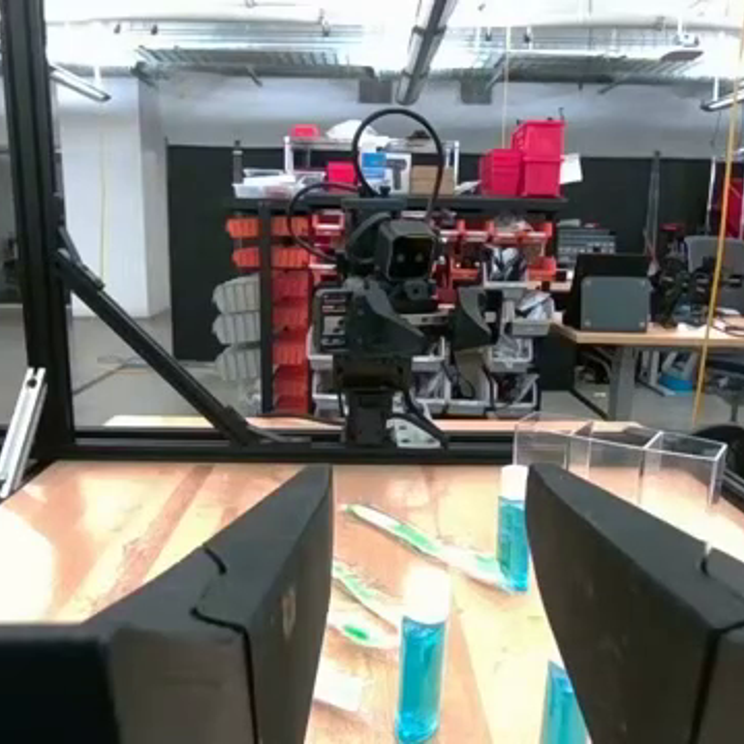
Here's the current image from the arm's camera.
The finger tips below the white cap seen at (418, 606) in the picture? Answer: no
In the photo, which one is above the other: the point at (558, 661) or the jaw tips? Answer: the jaw tips
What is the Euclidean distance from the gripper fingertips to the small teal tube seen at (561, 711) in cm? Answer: 24.7 centimetres
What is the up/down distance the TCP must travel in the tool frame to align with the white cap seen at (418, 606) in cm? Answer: 16.8 centimetres down
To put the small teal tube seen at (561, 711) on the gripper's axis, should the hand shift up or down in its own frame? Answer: down
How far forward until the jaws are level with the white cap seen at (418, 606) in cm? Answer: 17.3 centimetres
